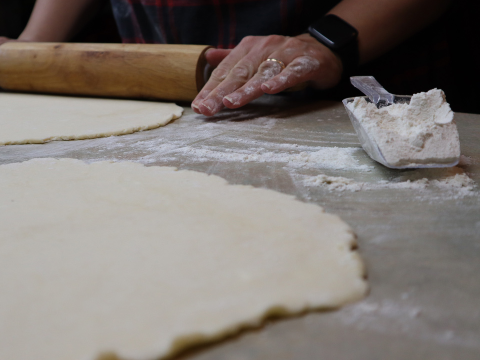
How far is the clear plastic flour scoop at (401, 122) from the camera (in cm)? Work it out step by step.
Edges: (351, 122), (455, 122)
Real size ≈ 9.3 cm
Apparent size = 455 - 351 = 104 px
Focal length ≈ 710 px
Depth = focal length · real size / apparent size = 710 · 9.3 / 104 = 63.5 cm
